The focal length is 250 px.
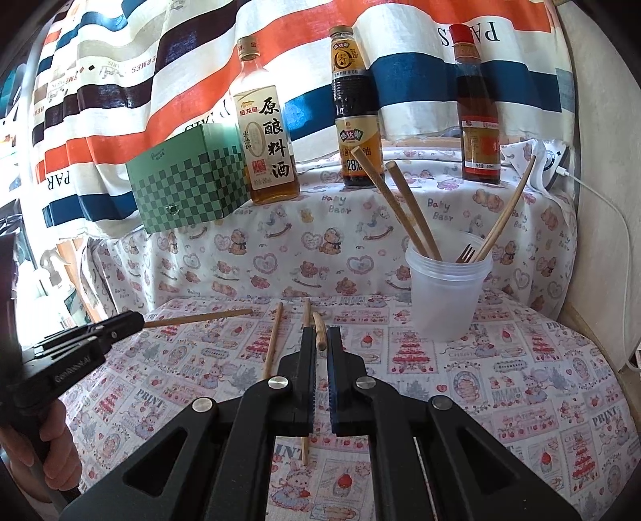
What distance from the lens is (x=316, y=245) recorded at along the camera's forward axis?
0.331m

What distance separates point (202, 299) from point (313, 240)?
242 millimetres

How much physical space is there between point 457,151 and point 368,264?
10.61 inches

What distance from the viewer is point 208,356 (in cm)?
28.1

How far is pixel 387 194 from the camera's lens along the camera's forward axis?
0.177 meters

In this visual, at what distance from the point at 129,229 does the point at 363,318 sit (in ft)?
1.614

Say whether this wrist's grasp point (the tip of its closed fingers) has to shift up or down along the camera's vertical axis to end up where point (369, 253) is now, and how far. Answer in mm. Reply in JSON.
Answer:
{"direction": "up", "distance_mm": 59}

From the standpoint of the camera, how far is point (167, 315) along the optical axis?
0.378 m

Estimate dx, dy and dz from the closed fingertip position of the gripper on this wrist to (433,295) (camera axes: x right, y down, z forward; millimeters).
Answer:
(112, -11, 98)

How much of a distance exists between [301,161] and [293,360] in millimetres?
341

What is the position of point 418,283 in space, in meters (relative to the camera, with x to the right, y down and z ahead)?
(0.100, 0.013, 0.239)

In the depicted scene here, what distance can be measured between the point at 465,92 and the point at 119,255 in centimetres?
71.0

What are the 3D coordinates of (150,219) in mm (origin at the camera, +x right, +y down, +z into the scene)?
(-279, -83, 327)

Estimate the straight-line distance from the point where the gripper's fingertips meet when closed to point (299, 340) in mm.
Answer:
174

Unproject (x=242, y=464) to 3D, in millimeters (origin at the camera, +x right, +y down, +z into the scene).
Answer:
(-18, 45, 42)

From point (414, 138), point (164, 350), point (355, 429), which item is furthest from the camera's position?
point (164, 350)

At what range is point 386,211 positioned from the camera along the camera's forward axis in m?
0.294

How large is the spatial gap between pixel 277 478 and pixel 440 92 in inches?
17.23

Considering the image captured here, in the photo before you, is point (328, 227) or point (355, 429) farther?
point (328, 227)

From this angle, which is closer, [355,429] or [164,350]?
[355,429]

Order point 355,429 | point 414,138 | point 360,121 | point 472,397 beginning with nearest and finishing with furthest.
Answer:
point 355,429
point 472,397
point 414,138
point 360,121

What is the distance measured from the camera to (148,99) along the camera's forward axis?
316mm

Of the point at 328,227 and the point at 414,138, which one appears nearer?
the point at 414,138

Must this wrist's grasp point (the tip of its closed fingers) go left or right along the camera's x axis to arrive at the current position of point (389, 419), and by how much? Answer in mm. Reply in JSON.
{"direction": "right", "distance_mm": 18}

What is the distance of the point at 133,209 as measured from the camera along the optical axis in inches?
15.52

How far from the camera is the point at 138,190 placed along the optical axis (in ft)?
0.985

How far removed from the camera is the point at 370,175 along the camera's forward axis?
16.8 cm
